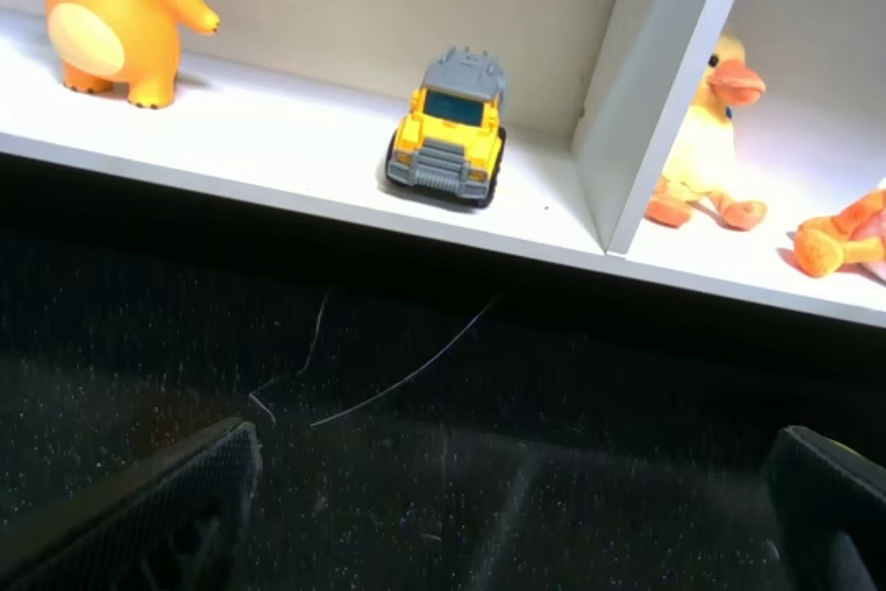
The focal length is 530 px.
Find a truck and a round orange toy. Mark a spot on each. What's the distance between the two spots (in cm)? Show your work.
Truck: at (450, 137), depth ≈ 27.9 cm
Round orange toy: at (115, 35), depth ≈ 29.2 cm
Offset across the image ≈ 19.6 cm
Depth offset = 29.2 - 27.9 = 1.3 cm
Distance = sqrt(offset across the image^2 + depth offset^2) = sqrt(19.6^2 + 1.3^2) = 19.6 cm
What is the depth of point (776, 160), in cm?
41.8
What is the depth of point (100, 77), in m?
0.317
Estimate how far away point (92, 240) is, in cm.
35.5
